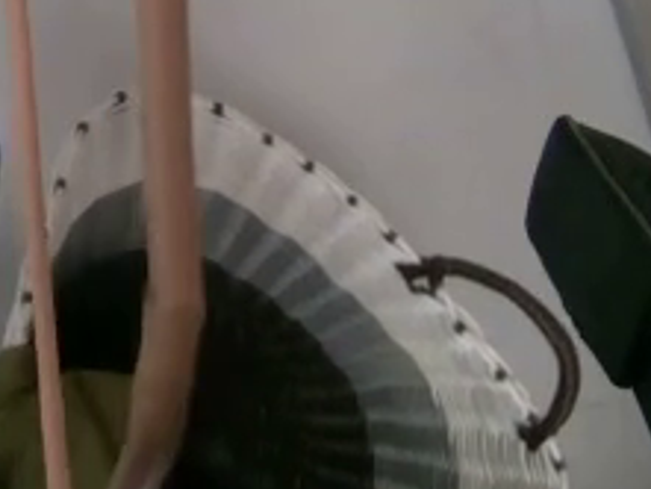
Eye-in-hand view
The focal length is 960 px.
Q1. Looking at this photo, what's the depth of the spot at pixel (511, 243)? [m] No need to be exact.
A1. Relative to the camera, the spot at pixel (511, 243) sits at a depth of 1.2 metres.

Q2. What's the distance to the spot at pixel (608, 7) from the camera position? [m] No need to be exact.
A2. From the viewpoint of this photo, the spot at pixel (608, 7) is 1.3 metres away.

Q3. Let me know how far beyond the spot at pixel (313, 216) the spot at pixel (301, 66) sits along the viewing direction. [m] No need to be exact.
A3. Taking the spot at pixel (313, 216) as the reference, the spot at pixel (301, 66) is farther away by 0.4 metres.

